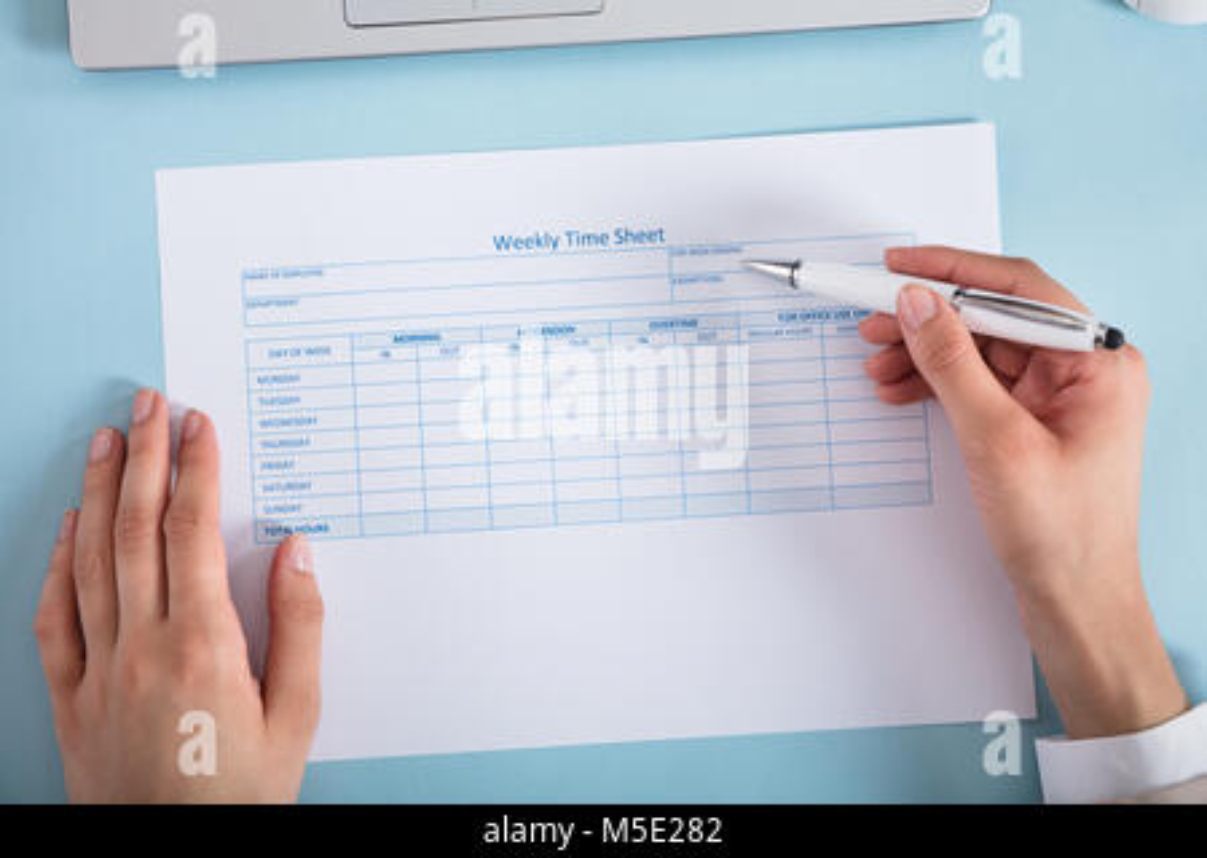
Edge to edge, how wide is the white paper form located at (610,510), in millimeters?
300 mm
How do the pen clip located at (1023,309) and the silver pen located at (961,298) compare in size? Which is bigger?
the silver pen
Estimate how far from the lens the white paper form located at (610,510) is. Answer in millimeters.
444 mm
